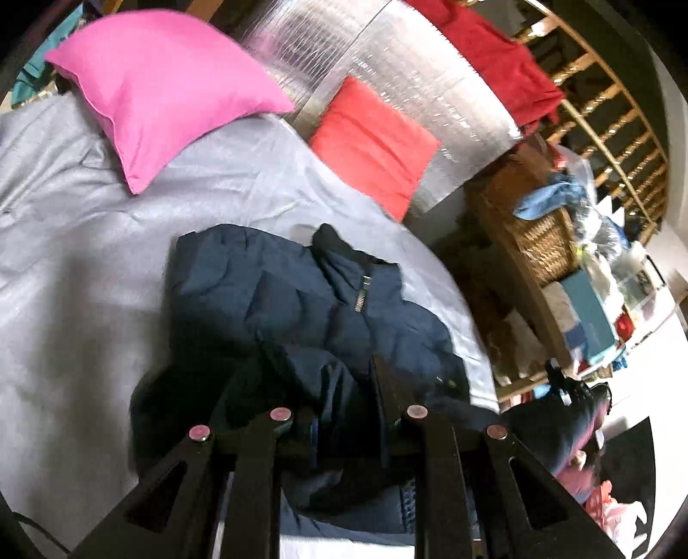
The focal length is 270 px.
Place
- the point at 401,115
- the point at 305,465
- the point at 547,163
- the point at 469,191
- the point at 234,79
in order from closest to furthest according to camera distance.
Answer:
1. the point at 305,465
2. the point at 234,79
3. the point at 547,163
4. the point at 401,115
5. the point at 469,191

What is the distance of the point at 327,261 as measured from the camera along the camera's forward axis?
366mm

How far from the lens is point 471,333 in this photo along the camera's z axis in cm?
69.7

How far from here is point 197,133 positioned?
281 mm

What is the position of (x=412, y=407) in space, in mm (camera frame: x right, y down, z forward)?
(22, 37, 79)

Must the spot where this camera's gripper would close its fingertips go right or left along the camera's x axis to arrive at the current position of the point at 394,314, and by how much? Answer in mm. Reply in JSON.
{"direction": "right", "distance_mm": 79}

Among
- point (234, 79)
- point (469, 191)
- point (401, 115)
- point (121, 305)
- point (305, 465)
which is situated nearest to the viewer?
point (305, 465)

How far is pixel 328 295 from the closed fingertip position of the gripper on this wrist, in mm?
221

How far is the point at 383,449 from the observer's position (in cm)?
6.7

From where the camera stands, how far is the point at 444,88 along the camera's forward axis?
646 mm

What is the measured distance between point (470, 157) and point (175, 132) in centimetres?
97.6

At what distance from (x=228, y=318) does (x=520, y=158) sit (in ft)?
3.16

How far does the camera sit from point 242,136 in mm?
390

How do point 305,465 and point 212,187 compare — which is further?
point 212,187

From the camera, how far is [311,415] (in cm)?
8.0

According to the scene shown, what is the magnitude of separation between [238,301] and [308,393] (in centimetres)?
16.9

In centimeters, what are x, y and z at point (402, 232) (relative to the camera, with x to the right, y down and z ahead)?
(16.7, -17.8, 72.7)

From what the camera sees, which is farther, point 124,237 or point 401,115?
point 401,115

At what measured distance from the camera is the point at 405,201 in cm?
82.3

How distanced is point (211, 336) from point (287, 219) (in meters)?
0.27

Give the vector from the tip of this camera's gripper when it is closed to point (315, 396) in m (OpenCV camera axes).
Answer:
(-0.011, 0.005, -0.031)

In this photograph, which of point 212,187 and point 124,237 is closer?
point 124,237

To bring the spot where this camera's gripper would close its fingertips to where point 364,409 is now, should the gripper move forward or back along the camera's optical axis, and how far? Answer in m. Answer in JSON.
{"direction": "back", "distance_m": 0.030}

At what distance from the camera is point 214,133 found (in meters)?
0.35

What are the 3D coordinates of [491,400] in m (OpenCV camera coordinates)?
(0.396, 0.283, 0.591)

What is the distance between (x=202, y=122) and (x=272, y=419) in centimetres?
38.8

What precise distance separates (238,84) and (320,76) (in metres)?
0.52
